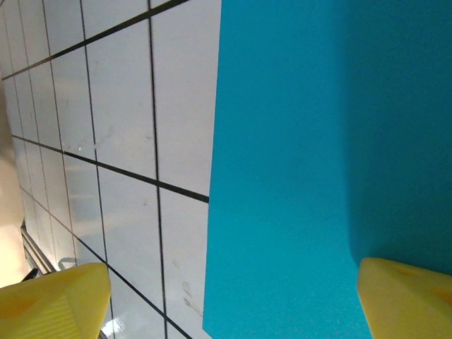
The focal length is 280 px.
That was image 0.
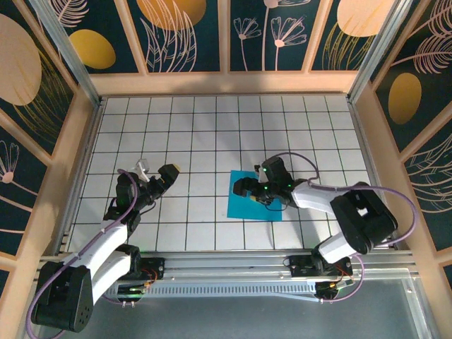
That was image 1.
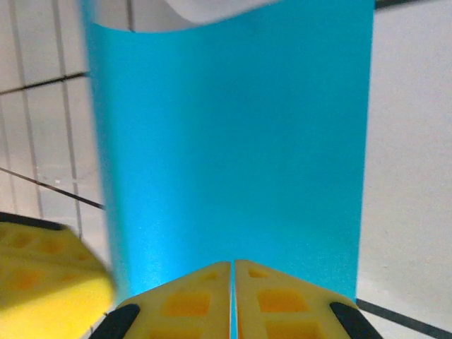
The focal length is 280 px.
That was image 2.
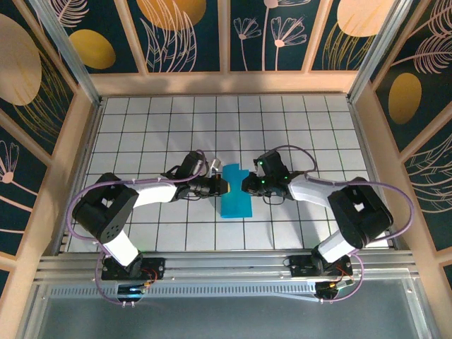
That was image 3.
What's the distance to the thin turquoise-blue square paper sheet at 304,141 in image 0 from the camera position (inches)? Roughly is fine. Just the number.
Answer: 4
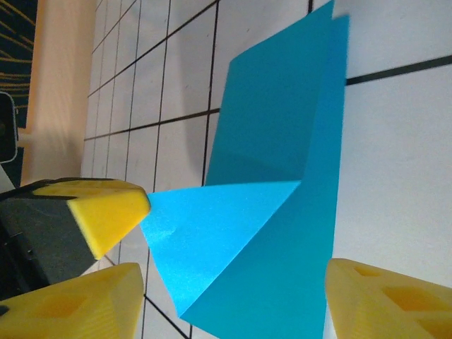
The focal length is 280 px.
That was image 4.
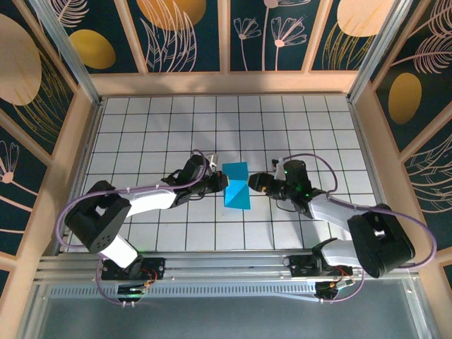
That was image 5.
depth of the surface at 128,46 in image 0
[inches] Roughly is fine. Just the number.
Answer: 7
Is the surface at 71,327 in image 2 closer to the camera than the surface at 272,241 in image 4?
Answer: yep
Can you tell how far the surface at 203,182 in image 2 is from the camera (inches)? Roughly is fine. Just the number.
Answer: 6
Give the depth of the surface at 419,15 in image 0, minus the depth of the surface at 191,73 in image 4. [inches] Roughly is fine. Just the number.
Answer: -8
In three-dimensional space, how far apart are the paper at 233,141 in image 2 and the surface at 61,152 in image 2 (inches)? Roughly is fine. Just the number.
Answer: 8
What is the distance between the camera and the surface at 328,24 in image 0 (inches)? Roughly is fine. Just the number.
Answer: 4
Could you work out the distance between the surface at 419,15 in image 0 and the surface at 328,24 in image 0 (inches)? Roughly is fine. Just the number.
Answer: 1
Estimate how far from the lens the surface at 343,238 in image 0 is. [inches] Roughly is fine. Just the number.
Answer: 4
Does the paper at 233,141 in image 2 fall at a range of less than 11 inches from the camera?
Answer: yep
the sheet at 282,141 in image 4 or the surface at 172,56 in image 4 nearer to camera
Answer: sheet at 282,141 in image 4
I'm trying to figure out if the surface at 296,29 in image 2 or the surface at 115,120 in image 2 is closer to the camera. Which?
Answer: surface at 296,29 in image 2
